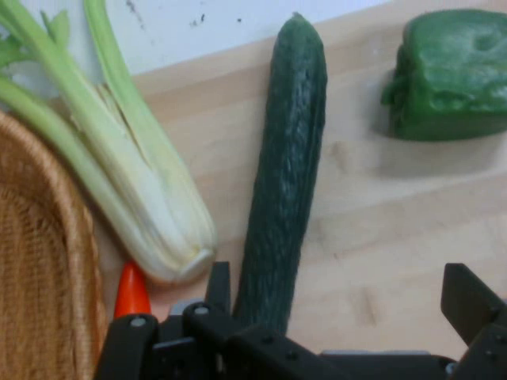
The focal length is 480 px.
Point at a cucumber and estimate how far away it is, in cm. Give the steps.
Pixel: (283, 185)
Endpoints: (257, 168), (315, 177)
Size in the image = sqrt((315 - 257)^2 + (177 - 168)^2) = 59 px
Physical size: about 3.7 cm
Distance from the camera = focal length * physical size / size in the image = 480 * 3.7 / 59 = 30.1 cm
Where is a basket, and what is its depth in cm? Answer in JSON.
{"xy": [51, 304], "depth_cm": 33.0}
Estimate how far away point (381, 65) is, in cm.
33.7
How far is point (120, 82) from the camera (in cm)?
34.8
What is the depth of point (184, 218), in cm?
29.6
